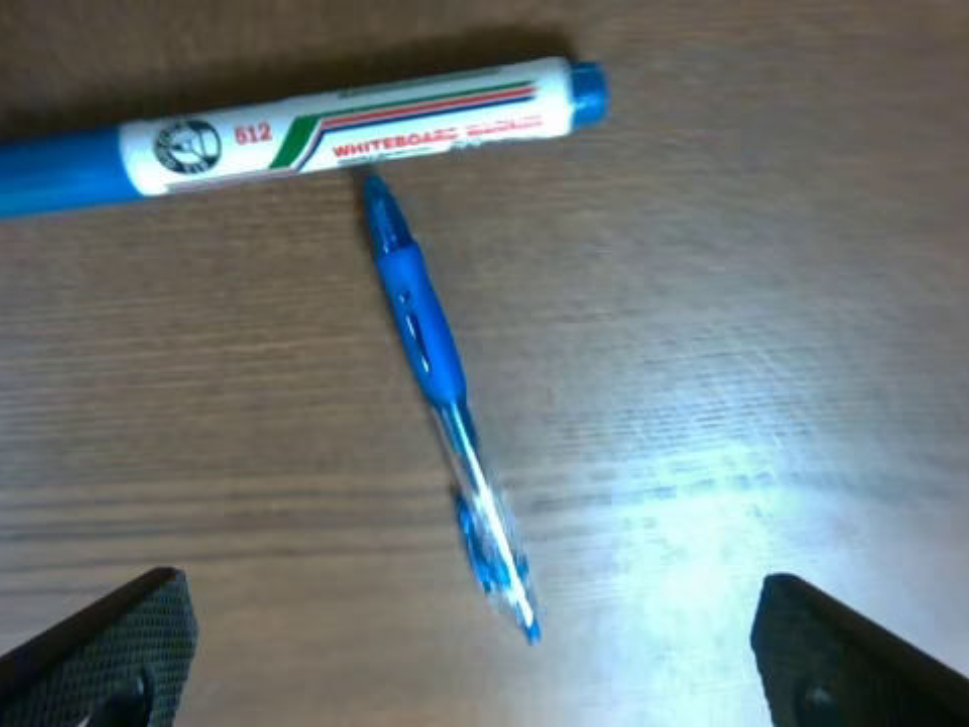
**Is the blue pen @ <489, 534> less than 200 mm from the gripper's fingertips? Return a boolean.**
True

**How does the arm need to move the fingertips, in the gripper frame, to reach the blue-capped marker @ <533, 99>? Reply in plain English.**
Approximately 12 mm to the right, 64 mm up and 75 mm forward.

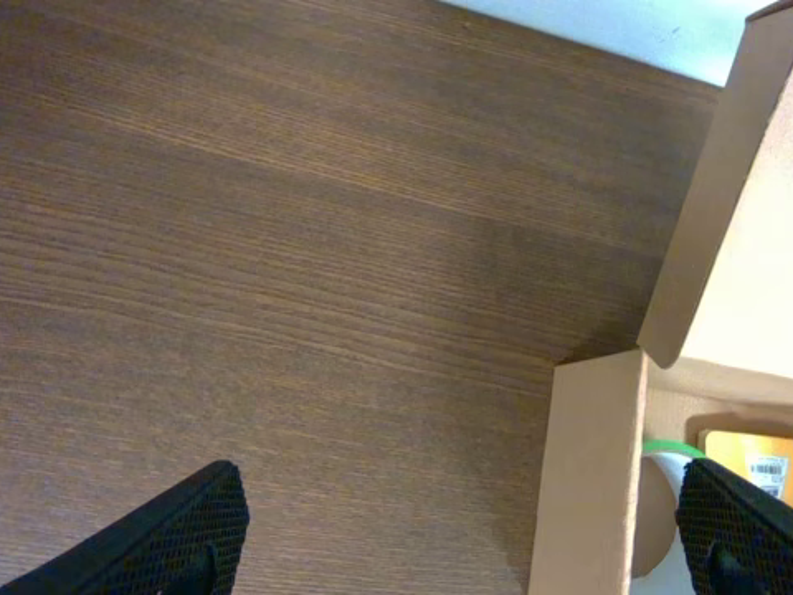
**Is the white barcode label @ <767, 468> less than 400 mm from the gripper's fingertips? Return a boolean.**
True

